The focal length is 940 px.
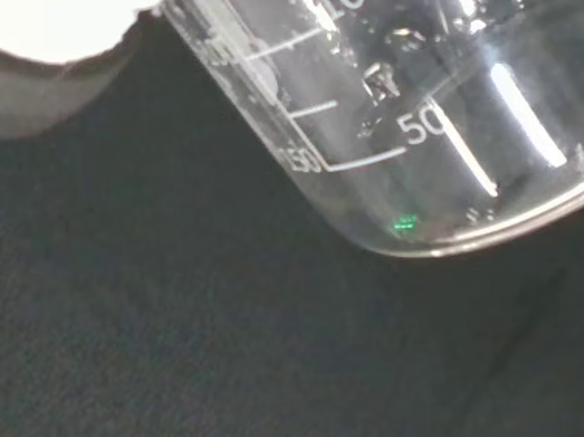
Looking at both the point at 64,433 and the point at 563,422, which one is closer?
the point at 64,433

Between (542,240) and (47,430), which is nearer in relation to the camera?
(47,430)

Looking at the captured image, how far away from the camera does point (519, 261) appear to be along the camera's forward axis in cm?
35.2

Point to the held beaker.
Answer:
[471,59]

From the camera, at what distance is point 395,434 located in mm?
349

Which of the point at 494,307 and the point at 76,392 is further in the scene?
the point at 494,307

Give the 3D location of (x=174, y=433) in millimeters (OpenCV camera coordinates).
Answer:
(-38, 70, 311)

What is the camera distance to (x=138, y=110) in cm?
27.9

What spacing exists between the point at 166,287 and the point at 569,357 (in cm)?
17.1

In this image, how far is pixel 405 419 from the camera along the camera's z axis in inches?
13.72

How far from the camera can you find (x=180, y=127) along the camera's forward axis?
0.937ft

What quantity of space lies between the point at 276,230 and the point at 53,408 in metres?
0.087

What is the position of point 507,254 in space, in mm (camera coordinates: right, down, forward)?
(80, 14, 349)

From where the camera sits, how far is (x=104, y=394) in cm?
29.8

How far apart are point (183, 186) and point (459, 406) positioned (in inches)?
5.62

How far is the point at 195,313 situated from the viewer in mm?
304

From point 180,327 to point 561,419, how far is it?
0.557ft

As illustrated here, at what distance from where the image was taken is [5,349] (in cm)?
28.2
